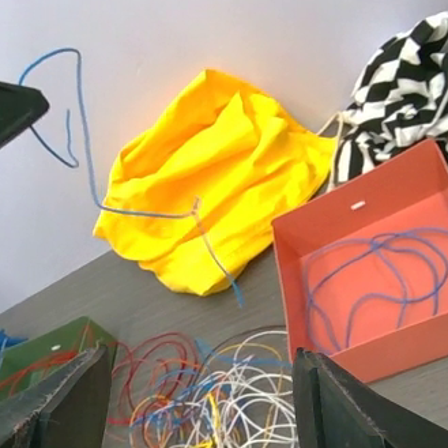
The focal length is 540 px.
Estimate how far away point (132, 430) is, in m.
0.63
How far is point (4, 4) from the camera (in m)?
0.62
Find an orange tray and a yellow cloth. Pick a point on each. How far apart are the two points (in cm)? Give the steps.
Orange tray: pixel (410, 194), depth: about 55.6 cm
Yellow cloth: pixel (224, 147), depth: about 65.1 cm
Offset across the image: about 20.7 cm
Depth offset = 65.1 - 55.6 = 9.5 cm
Straight-line distance = sqrt(offset across the image^2 + depth offset^2) = sqrt(20.7^2 + 9.5^2) = 22.8 cm
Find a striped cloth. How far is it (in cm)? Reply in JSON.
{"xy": [429, 85], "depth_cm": 52.3}
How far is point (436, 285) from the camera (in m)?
0.49
